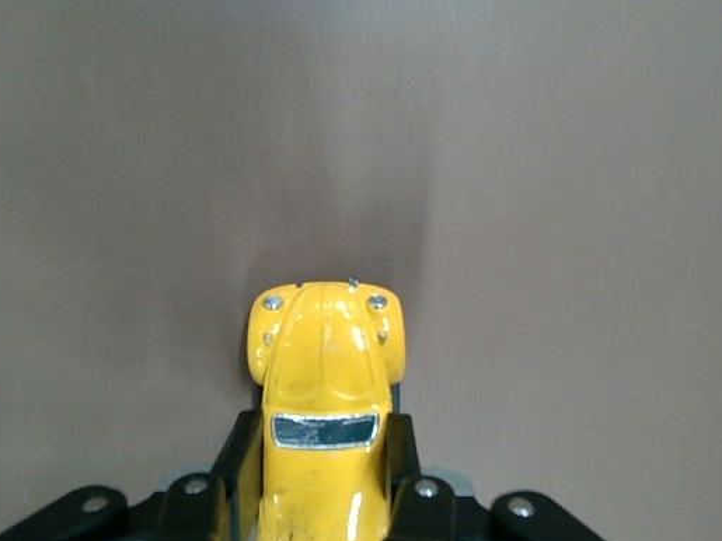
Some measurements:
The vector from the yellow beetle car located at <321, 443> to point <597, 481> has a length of 4.3 inches.
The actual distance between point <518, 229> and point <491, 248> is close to 0.4 inches.
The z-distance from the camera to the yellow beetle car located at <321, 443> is 5.7 inches.
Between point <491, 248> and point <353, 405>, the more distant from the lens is point <491, 248>.
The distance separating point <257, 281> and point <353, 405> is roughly 2.0 inches.
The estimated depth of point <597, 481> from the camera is 7.6 inches.
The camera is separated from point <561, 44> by 6.9 inches.
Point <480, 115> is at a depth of 6.9 inches.
